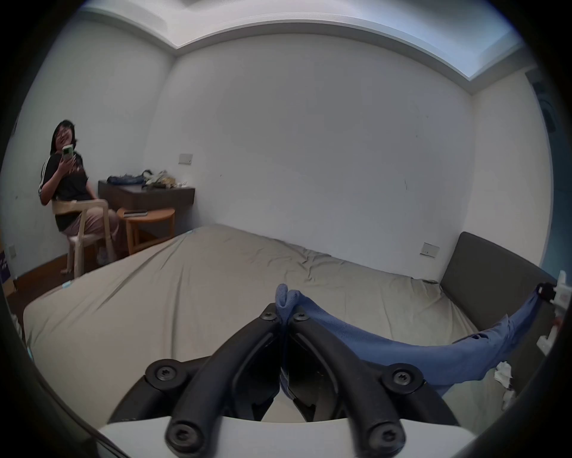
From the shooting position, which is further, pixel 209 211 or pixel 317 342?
pixel 209 211

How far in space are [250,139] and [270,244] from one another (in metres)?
0.793

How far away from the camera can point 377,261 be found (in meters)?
1.121

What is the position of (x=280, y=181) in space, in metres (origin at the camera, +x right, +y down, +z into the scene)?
(-0.038, -0.337, 1.160)

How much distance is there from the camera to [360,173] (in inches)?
40.39

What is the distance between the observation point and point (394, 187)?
98.6 cm

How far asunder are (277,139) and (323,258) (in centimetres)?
89.3

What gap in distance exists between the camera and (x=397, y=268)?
109.5 centimetres

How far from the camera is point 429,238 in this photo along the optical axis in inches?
38.82

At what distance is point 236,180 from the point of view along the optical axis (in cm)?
123.2

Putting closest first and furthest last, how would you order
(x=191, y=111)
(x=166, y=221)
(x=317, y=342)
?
(x=317, y=342), (x=166, y=221), (x=191, y=111)

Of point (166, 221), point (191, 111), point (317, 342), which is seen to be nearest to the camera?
point (317, 342)

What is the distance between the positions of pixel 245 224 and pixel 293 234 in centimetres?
38.7

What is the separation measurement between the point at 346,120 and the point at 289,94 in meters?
0.465

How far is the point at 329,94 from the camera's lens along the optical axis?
93.5 cm

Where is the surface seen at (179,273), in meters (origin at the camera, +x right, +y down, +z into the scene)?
(-0.455, 0.188, 0.620)

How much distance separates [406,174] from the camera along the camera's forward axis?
37.21 inches

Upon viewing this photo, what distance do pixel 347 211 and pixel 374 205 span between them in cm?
19.6

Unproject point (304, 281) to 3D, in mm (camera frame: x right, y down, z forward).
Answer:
(88, 255, 807)

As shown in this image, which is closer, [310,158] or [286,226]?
[310,158]

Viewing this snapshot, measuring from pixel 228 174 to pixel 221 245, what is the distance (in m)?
0.593

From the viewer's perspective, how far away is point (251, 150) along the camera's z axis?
1.156 metres

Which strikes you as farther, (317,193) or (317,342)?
(317,193)
